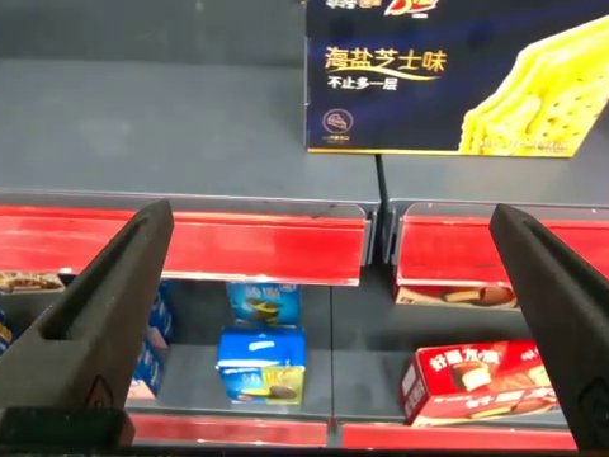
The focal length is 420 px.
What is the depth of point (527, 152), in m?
0.24
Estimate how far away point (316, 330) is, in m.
0.60
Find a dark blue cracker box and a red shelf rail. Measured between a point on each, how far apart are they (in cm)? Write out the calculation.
Dark blue cracker box: pixel (260, 354), depth ≈ 45.2 cm
Red shelf rail: pixel (302, 249), depth ≈ 23.0 cm
Offset in the image plane ≈ 13.4 cm
Depth offset = 45.2 - 23.0 = 22.2 cm
Total distance = √(offset in the image plane² + depth offset²) = √(13.4² + 22.2²) = 25.9 cm
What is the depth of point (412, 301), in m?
0.62
